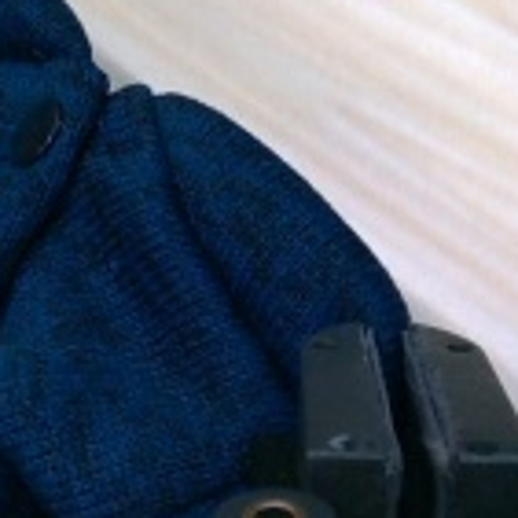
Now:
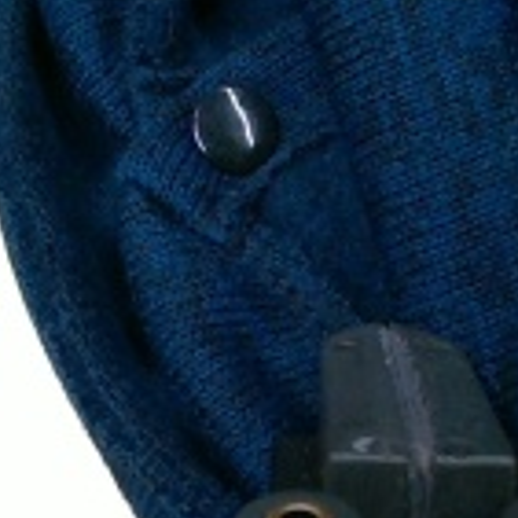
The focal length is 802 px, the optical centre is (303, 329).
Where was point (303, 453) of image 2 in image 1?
on the gripper
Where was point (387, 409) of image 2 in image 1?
on the gripper
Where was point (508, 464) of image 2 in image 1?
on the gripper
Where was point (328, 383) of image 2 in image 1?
on the gripper
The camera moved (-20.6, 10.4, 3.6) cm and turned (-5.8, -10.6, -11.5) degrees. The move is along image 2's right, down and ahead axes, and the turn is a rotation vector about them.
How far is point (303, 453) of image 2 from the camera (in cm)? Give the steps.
Match in image 1: it moves with the camera, so can't triangulate
Depth ≈ 8.9 cm
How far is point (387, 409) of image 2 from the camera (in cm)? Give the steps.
Match in image 1: it moves with the camera, so can't triangulate
Depth ≈ 8.2 cm
